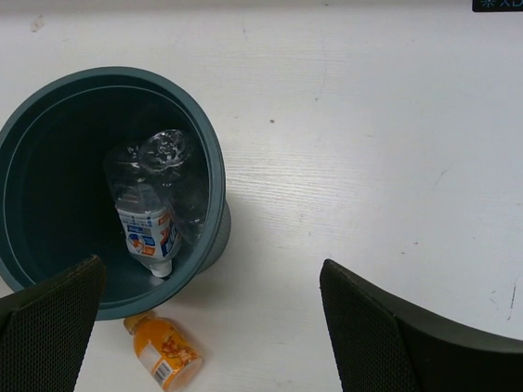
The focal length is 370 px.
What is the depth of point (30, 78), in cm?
64.1
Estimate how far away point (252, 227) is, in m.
0.536
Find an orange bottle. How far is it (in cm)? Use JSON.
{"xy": [163, 349], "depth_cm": 47.1}
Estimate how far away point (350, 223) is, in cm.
51.2
